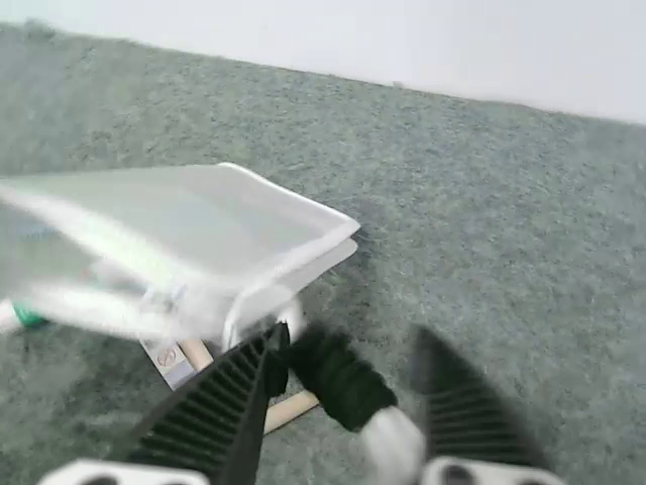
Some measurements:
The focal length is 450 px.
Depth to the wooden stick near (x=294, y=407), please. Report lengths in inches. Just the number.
11.3
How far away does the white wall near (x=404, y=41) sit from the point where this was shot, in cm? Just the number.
50.6
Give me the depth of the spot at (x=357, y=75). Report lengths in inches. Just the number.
21.4
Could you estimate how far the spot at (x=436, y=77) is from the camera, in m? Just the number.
0.537
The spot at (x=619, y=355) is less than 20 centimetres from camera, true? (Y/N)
N
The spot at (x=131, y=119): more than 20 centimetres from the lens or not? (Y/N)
Y
